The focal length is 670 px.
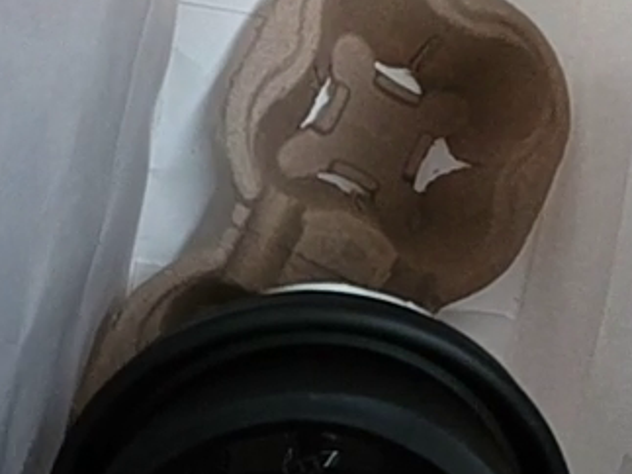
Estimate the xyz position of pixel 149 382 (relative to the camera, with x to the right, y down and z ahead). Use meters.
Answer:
(-0.023, 0.020, 0.090)

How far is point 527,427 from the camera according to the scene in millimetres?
91

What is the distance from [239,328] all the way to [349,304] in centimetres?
1.5

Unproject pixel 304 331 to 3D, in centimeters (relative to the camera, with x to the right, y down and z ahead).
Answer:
(-0.2, 1.3, 9.2)

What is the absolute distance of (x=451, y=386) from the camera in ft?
0.298

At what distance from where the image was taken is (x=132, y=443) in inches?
3.17

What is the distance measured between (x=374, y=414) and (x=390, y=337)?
15 mm

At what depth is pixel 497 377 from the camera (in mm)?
92

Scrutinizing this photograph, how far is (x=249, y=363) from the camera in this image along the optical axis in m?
0.089

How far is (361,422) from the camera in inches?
3.11

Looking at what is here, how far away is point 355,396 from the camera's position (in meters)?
0.080

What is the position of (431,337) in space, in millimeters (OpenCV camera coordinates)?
(16, 14, 92)

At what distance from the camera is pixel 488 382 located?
92 mm

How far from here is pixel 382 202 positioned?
0.215 m
